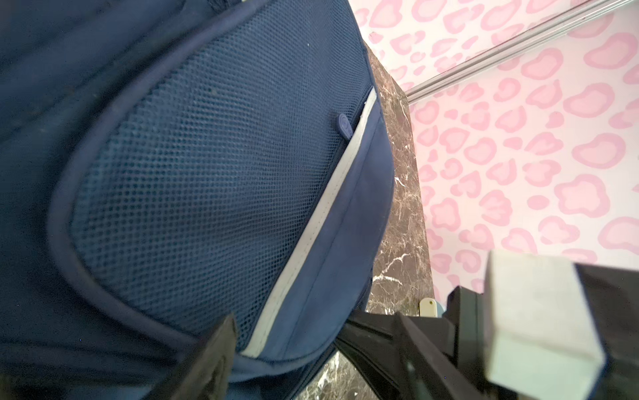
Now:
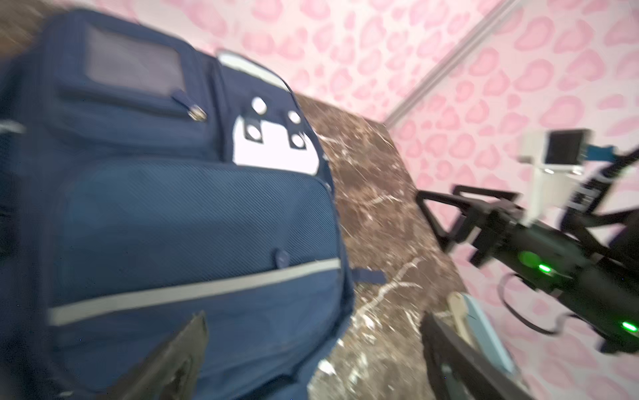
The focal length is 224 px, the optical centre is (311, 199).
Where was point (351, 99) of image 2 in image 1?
[387, 47]
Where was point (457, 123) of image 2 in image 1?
[485, 124]
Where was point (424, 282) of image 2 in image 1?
[405, 279]
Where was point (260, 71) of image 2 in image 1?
out of view
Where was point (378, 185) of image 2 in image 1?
hidden
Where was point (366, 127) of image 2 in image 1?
[392, 90]
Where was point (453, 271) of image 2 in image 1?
[428, 274]
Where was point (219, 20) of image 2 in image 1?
out of view
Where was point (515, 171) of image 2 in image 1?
[525, 196]
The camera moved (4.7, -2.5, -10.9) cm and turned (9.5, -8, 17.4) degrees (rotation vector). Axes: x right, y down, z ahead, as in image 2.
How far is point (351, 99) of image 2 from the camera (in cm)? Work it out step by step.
Match in image 1: (387, 47)
Lens distortion: small, but non-square pixels can throw off triangulation
Estimated depth ≈ 72.3 cm
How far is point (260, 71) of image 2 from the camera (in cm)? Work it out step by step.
Match in image 1: out of view, so can't triangulate
Estimated depth ≈ 34.1 cm
